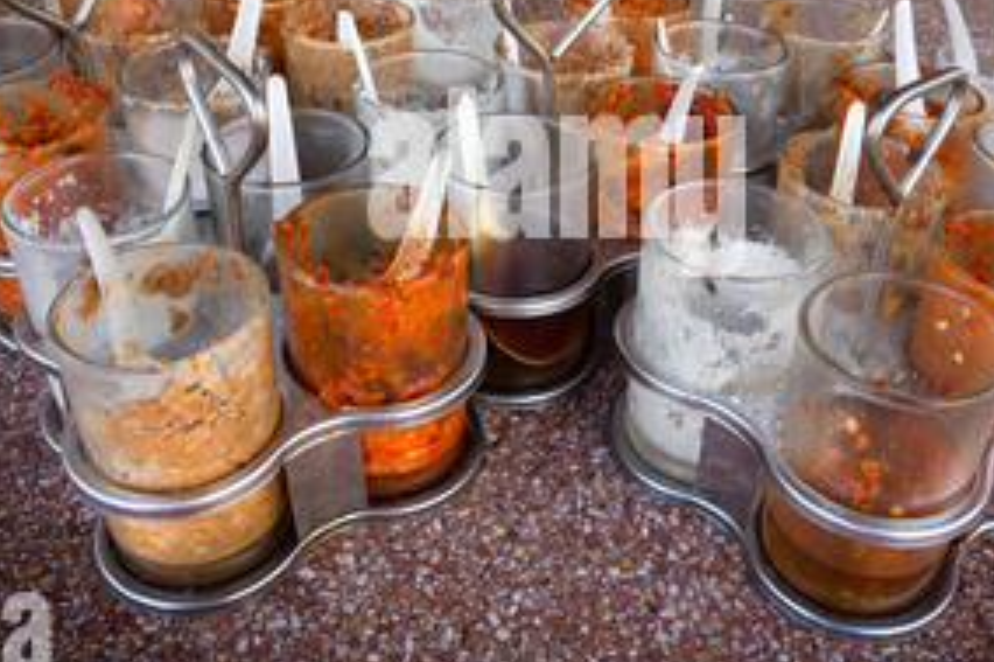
how far away is the glass jar near (376,323) from the camera in this shot
Use inches. Roughly is fine.
Answer:
Roughly 12 inches.
how far away is the glass of chili paste near (176,404) from the camera in this shot
Use inches. Roughly is fine.
Answer:
Roughly 11 inches.
how far away is the plastic spoon near (110,292) from the camera in this shot
Use inches. Roughly is fine.
Answer:
Roughly 12 inches.
how far away is the glass of white powder near (719,306) from the camera in this shot
Use inches. Roughly is fine.
Answer:
Roughly 12 inches.
how far away is the glass of red sauce near (880,432) from the camera in this shot
Use inches. Roughly is fine.
Answer:
Roughly 11 inches.
What's the minimum gripper opening that fits around the glass of chili paste near (176,404) (inches)? Roughly is fine.
Answer:
Looks like 2 inches.
